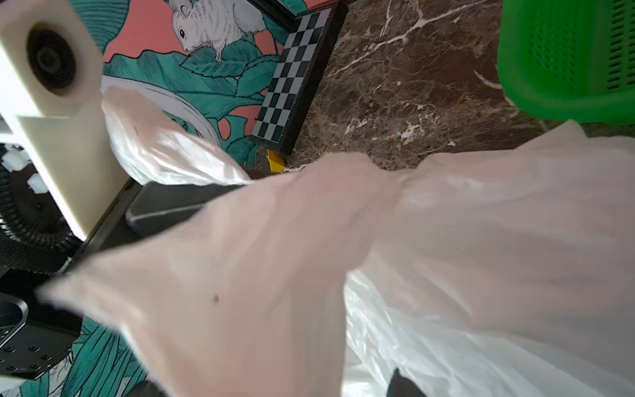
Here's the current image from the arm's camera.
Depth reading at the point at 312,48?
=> Close to 646 mm.
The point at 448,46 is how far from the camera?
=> Estimated at 465 mm.
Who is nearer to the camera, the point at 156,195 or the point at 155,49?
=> The point at 156,195 is nearer.
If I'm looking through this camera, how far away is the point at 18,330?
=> I'd say 175 mm.
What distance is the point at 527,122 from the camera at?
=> Looks like 369 mm.
